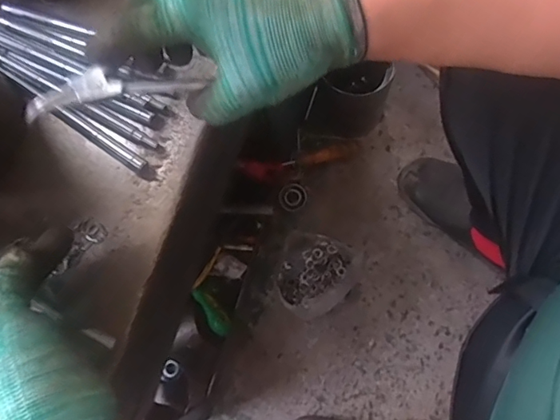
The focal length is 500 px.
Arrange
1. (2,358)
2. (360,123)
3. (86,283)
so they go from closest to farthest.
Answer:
(2,358) → (86,283) → (360,123)

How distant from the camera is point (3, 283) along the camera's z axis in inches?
12.05

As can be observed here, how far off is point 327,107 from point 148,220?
1.722ft

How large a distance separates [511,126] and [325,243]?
407 mm

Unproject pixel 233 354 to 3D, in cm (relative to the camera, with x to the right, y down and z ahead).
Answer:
(-7.0, 22.4, 81.3)

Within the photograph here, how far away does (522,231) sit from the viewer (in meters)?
0.471

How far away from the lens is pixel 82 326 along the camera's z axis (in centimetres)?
35.5

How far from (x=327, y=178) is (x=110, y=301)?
51.9 centimetres

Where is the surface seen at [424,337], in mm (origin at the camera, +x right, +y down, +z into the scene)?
(232, 201, 797)

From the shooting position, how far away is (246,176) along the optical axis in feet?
2.670

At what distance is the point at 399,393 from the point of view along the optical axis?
0.779 metres

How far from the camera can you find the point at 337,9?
0.964ft

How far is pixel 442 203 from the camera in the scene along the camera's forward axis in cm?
78.9

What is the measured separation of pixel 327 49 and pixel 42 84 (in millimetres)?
265

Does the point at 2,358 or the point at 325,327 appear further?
the point at 325,327

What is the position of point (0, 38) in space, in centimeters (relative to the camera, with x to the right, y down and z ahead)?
(-24.0, -14.9, 44.0)

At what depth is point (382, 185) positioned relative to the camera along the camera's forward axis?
2.811 feet

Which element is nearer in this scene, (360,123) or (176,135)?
(176,135)

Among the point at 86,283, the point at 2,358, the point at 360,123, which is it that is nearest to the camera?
the point at 2,358

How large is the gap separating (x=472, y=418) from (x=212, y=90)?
1.063 ft

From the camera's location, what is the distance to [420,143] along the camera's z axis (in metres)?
0.876

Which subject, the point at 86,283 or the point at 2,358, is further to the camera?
the point at 86,283

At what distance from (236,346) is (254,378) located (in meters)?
0.056
